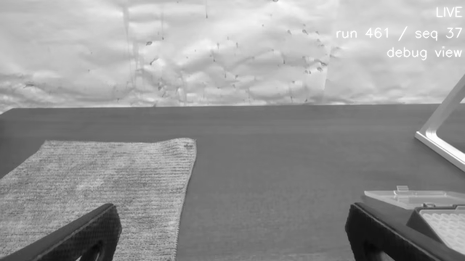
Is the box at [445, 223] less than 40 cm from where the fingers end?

Yes.

